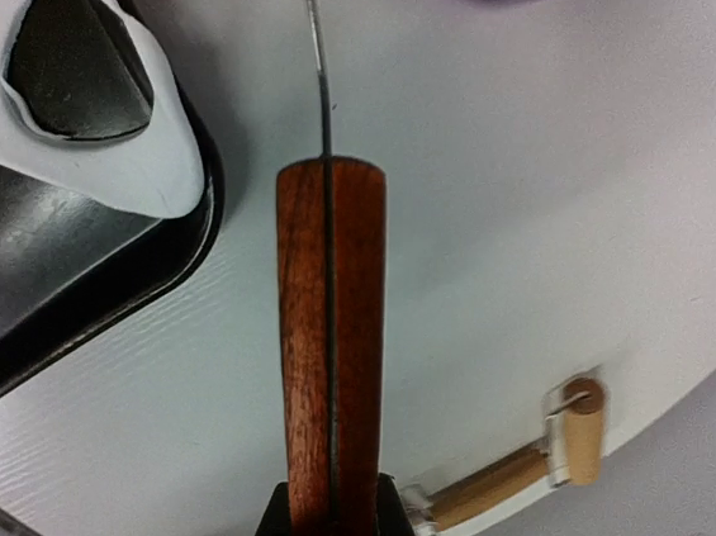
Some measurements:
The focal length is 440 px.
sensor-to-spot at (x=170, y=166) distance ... 126 millimeters
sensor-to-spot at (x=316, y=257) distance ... 60 millimeters
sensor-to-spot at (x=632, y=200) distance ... 204 millimeters
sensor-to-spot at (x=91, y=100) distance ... 123 millimeters
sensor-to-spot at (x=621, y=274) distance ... 225 millimeters
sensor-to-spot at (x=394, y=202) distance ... 171 millimeters
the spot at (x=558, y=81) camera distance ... 163 millimeters
